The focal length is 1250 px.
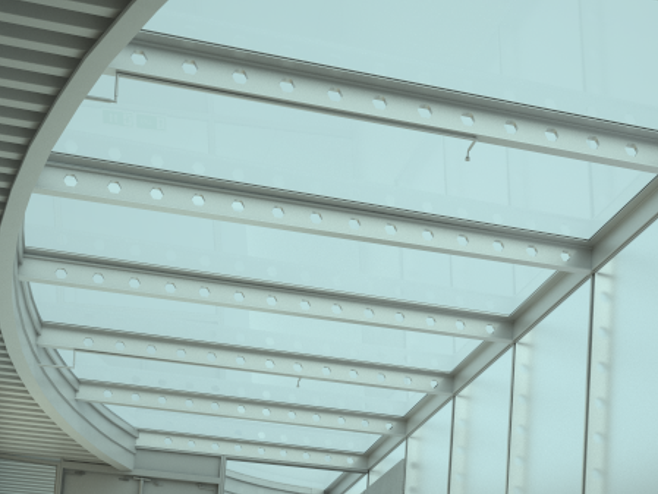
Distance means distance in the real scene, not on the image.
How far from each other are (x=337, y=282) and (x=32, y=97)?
408 cm

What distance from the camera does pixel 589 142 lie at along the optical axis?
9.36m

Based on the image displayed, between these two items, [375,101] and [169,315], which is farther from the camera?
[169,315]

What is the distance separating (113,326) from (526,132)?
214 inches

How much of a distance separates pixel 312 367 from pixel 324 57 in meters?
5.43

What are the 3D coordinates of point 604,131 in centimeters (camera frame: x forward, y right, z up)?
(916, 188, 76)

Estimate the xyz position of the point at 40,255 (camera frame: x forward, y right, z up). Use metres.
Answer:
(11.45, -2.44, -0.12)

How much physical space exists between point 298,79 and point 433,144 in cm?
123

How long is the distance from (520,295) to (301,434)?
517 centimetres

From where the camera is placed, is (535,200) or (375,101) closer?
(375,101)

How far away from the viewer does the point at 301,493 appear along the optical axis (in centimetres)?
1644

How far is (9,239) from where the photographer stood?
32.3 ft

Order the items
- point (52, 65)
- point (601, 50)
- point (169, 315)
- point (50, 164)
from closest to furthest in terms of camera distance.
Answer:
1. point (52, 65)
2. point (601, 50)
3. point (50, 164)
4. point (169, 315)

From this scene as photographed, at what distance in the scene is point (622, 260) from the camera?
1025 centimetres

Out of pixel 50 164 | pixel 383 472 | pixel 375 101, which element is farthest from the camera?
pixel 383 472

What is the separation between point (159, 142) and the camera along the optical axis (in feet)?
31.6

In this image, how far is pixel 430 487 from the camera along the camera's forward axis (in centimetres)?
1399

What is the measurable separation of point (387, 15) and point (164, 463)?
9.25 meters

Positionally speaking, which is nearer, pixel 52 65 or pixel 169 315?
pixel 52 65

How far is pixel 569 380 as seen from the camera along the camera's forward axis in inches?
423

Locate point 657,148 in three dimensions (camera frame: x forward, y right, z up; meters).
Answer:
(9.25, 2.28, 0.66)

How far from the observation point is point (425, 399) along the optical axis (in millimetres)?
14617

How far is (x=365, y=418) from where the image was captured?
1526 cm
